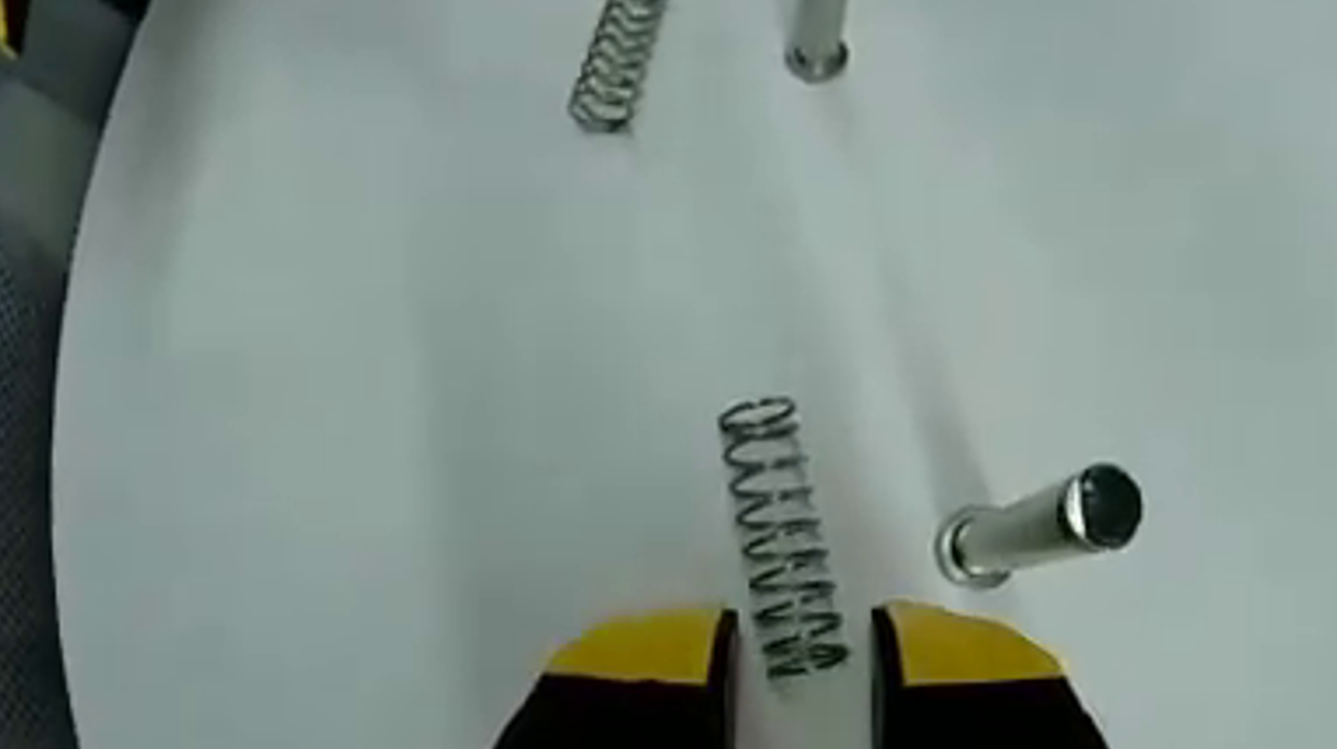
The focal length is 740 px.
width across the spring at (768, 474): 1.6 cm
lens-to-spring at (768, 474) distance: 14.0 cm
